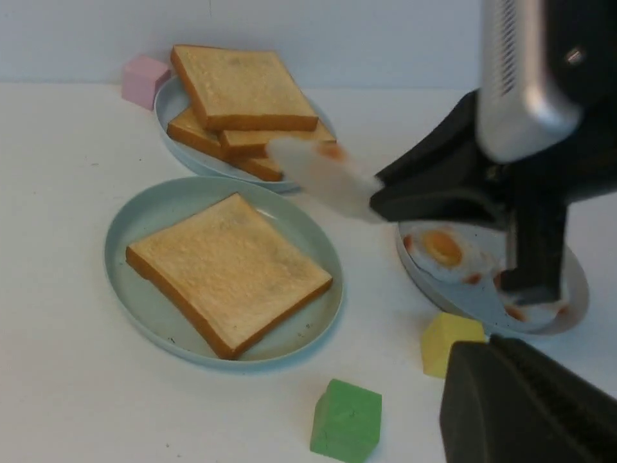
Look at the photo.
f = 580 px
the pink cube @ (142, 80) distance from viewpoint (cm) = 55.7
the pink cube @ (142, 80) est. width (cm) = 3.8
farther from viewpoint the pale-blue plate @ (175, 105) vs the green cube @ (346, 421) = pale-blue plate
camera range to the egg @ (326, 177) (cm) = 33.5
